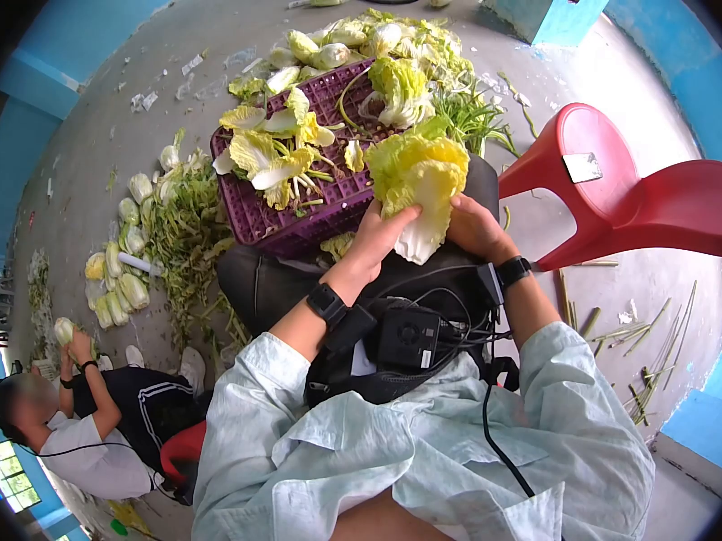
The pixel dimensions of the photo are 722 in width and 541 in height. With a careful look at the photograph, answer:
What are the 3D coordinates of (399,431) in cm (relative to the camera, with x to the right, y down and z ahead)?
(3.5, 14.7, 22.2)

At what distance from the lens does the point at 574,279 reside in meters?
0.883

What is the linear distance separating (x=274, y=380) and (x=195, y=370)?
0.956 m

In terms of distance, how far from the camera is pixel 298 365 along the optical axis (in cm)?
34.5

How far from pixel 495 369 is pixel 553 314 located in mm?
134

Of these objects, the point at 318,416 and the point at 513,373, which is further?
the point at 513,373

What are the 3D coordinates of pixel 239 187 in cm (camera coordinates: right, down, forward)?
(-32.1, -22.2, 66.5)

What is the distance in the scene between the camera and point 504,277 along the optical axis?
392 mm

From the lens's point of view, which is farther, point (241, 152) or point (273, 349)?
point (241, 152)

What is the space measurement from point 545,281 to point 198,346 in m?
1.496

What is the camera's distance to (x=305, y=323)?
0.354 meters

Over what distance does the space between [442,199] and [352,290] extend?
186 mm

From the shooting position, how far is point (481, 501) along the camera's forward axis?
0.112 m

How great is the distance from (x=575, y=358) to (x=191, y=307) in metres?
1.326

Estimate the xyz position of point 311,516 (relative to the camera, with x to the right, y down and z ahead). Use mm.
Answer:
(-38, 186, 146)

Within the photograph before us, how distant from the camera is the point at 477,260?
16.83 inches

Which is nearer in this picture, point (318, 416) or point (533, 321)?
point (318, 416)

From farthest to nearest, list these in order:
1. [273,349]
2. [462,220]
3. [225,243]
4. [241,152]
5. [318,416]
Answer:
[225,243] → [241,152] → [462,220] → [273,349] → [318,416]

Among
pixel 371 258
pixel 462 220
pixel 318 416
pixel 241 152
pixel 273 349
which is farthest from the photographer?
pixel 241 152

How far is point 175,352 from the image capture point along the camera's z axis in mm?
1074

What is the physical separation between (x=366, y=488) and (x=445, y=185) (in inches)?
14.81

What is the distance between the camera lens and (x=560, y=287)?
2.915 ft

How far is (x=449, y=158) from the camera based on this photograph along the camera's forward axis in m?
0.358
